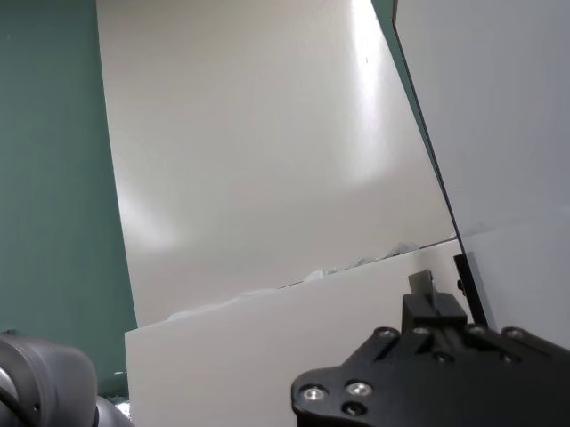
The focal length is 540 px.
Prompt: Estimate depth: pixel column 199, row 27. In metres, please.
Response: It's about 1.523 m away.

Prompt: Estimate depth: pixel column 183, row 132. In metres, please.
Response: It's about 1.436 m away.

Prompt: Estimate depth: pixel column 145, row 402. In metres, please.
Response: It's about 1.113 m away.

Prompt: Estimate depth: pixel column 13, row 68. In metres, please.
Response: It's about 1.756 m away.

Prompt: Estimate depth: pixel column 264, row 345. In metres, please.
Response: It's about 1.081 m away.

